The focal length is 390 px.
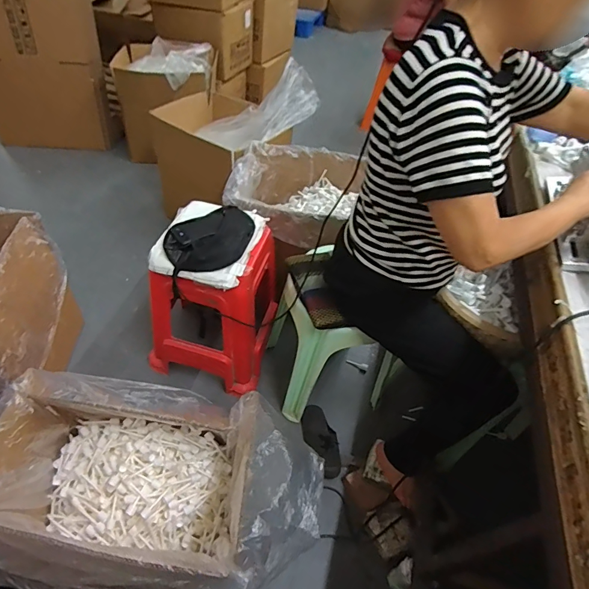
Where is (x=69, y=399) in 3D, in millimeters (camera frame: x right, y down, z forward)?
(-445, 207, 699)

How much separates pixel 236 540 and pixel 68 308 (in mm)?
961

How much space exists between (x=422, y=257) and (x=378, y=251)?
8.2 cm

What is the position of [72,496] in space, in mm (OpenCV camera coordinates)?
(-490, 444, 758)

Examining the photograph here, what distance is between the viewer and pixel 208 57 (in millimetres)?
2141

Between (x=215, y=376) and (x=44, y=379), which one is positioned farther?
(x=215, y=376)

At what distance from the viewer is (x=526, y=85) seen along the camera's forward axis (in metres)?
0.789

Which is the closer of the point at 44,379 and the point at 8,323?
the point at 44,379

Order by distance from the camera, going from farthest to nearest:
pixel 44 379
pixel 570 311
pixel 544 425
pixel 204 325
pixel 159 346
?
pixel 204 325 → pixel 159 346 → pixel 44 379 → pixel 570 311 → pixel 544 425

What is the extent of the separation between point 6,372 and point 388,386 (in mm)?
1077

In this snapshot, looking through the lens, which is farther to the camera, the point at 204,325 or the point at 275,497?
the point at 204,325

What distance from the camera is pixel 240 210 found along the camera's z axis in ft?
3.794

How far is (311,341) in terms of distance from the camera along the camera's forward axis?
1.022m

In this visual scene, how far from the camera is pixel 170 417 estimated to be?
709 mm

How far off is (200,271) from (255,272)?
0.159 meters

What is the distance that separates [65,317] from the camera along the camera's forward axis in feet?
3.861

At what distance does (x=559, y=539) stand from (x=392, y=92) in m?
0.632

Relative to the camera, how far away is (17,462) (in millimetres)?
647

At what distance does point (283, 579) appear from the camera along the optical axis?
0.891 m

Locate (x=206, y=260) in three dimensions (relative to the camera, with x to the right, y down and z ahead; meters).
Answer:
(-0.224, -0.082, 0.965)

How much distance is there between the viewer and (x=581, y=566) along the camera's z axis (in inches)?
16.47

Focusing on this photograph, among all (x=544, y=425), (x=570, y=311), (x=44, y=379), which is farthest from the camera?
(x=44, y=379)

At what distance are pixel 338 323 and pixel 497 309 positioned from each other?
324 mm
